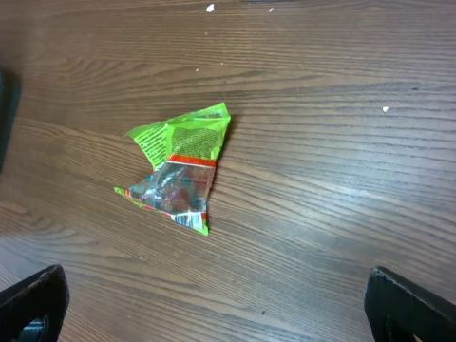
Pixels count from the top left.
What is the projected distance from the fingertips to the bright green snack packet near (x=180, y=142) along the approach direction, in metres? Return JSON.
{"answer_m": 0.277}
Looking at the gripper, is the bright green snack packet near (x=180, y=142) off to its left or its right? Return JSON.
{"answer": "left"}
